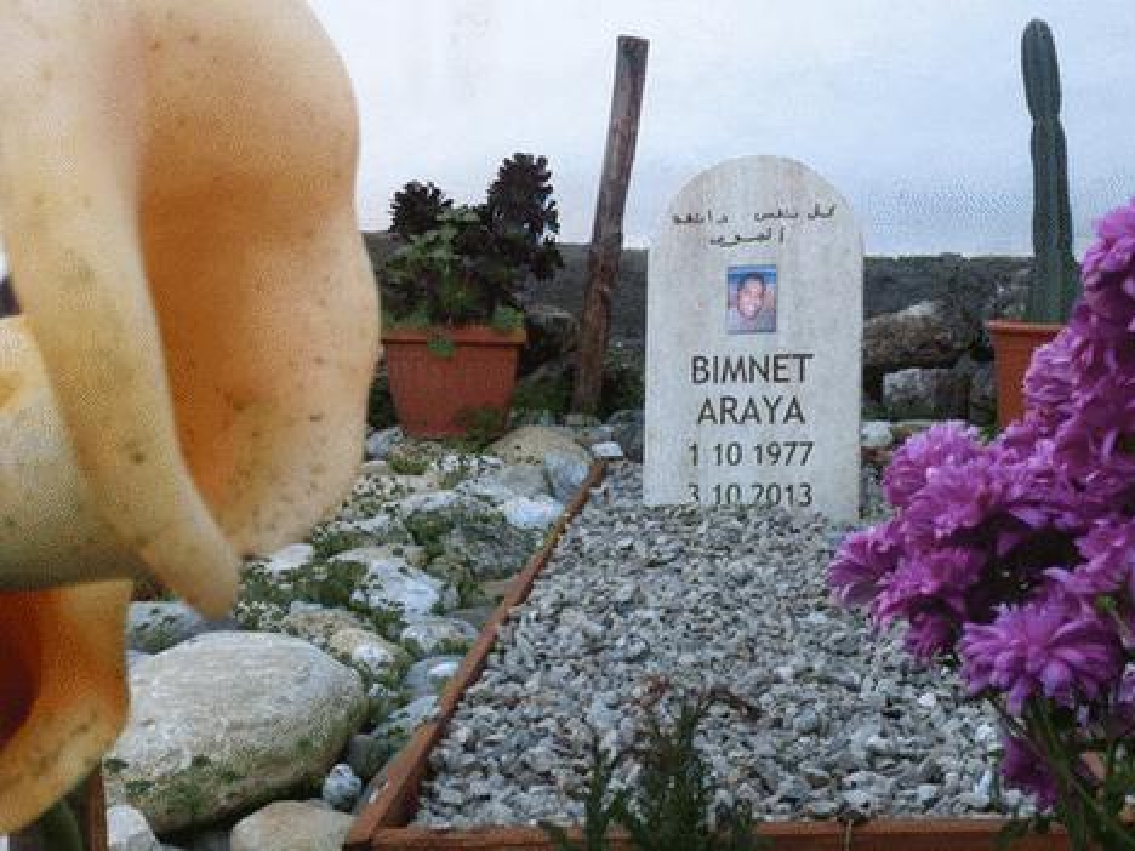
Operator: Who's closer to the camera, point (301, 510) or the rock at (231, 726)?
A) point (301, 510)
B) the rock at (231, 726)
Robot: A
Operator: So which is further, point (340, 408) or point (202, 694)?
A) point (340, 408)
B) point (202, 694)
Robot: B
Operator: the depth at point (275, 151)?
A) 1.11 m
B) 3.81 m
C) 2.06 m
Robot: C
